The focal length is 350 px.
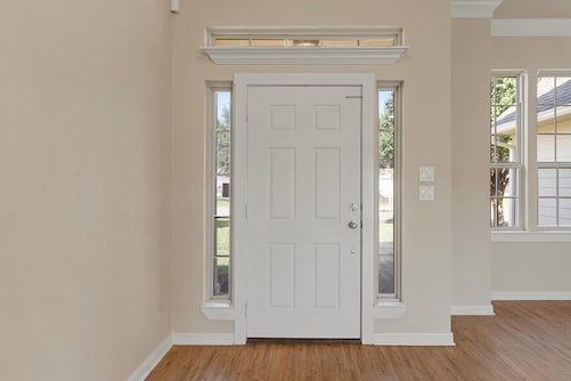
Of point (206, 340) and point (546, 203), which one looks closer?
point (206, 340)

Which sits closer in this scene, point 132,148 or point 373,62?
point 132,148

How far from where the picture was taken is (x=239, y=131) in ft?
9.58

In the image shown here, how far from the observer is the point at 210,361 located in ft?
8.77

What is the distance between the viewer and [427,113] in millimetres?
2835

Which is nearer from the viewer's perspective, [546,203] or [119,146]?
[119,146]

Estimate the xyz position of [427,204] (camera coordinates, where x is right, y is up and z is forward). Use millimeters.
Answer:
(1205, -118, 2871)

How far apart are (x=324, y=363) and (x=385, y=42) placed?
264cm

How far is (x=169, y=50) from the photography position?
2.89 meters

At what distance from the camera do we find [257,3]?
9.52 ft

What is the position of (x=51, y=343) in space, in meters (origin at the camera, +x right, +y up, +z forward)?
(-1.02, -0.67, 1.60)

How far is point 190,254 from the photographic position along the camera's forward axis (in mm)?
2961

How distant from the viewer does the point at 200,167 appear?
295 cm

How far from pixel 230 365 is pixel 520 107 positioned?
408 centimetres

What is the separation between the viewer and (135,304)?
2332 millimetres

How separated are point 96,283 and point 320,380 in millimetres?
1537

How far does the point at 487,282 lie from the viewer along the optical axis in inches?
138

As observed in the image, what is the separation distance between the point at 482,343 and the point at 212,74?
3.19 m

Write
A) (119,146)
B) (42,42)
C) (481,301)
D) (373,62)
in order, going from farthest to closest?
(481,301) > (373,62) > (119,146) > (42,42)

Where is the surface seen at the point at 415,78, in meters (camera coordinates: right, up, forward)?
(1.09, 0.94, 2.83)

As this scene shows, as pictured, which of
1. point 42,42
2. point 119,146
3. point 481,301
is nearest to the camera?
point 42,42

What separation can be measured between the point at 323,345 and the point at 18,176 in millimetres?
2391

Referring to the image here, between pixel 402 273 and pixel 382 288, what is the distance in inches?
9.7
